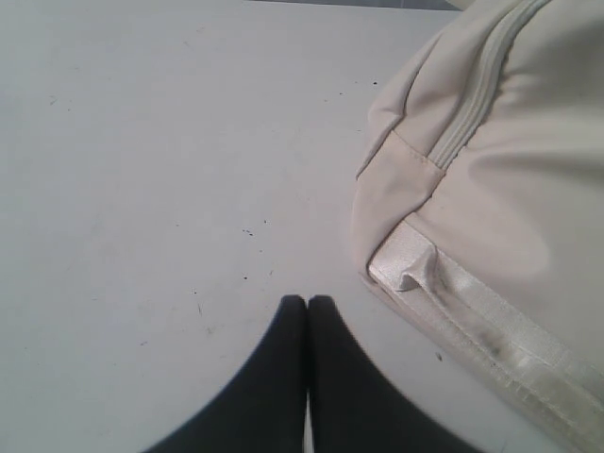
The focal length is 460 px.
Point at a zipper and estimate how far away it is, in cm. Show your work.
Pixel: (478, 93)
Edge pixels: (472, 71), (496, 85)
Apparent size = √((496 - 472)² + (85 - 71)²) = 28 px
True size ≈ 1.4 cm
Distance = focal length × true size / apparent size = 460 × 1.4 / 28 = 23.0 cm
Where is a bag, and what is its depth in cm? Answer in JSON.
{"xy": [478, 209], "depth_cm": 24.5}
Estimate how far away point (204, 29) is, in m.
0.563
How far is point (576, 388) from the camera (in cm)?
20.3
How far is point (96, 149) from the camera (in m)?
0.370
